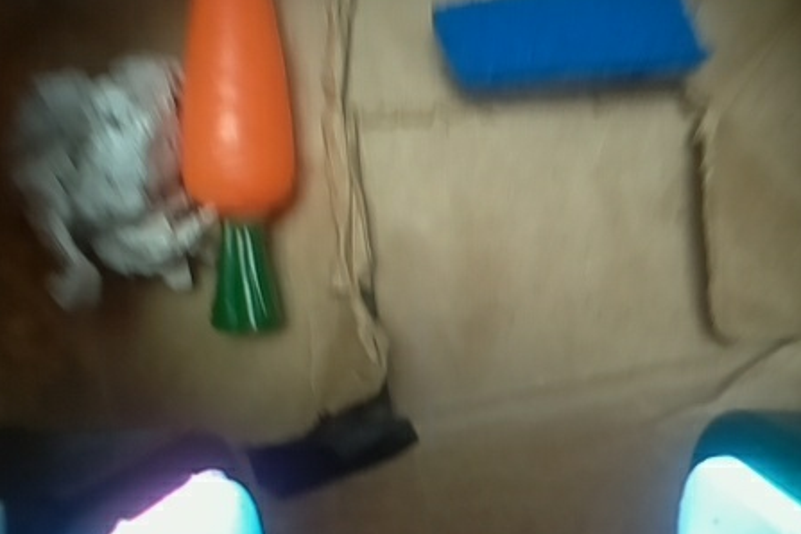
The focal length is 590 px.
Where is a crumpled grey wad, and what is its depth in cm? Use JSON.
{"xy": [99, 174], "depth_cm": 13.7}
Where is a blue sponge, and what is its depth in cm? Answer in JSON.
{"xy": [567, 33], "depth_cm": 15.6}
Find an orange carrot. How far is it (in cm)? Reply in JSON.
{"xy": [237, 74], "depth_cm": 15.0}
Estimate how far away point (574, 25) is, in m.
0.156
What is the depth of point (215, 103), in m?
0.149
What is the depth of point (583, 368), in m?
0.183
